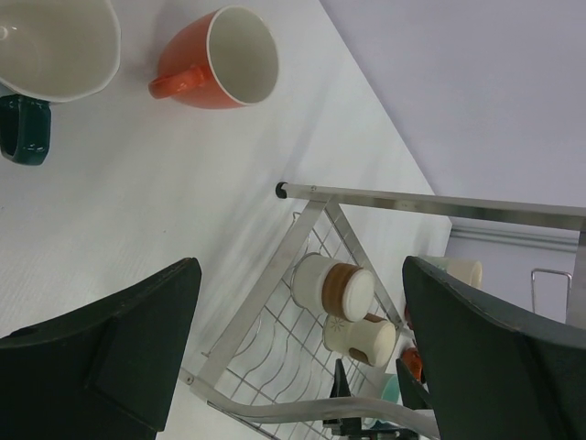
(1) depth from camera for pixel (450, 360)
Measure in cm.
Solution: 10.2 centimeters
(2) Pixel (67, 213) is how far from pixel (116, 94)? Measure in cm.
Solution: 11.6 centimeters
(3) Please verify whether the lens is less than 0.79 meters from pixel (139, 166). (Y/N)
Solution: Y
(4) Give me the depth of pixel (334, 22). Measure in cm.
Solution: 55.4 centimeters
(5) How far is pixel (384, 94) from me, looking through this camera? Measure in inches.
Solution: 26.3 inches
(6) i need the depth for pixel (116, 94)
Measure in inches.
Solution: 12.9 inches
